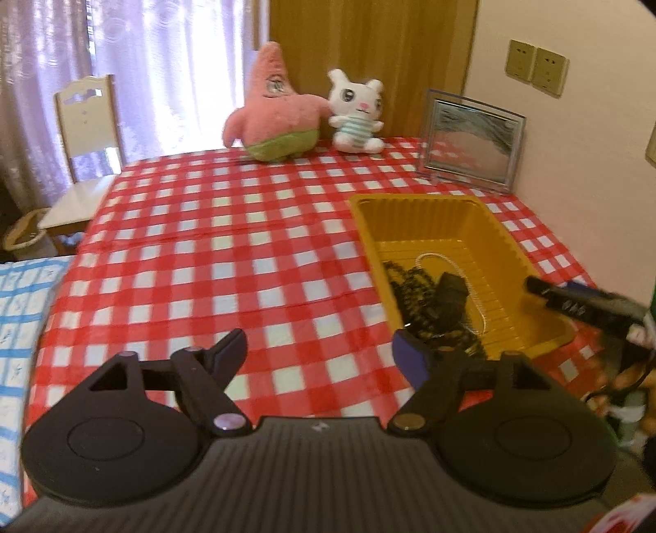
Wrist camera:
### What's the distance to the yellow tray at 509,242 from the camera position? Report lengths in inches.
It's 13.6in away.

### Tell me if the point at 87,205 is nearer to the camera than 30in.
Nope

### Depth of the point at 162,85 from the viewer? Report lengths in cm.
Approximately 114.0cm.

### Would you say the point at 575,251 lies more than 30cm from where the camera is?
Yep

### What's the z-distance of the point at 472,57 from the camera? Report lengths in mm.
Approximately 586mm.

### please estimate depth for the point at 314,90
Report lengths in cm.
60.2cm.

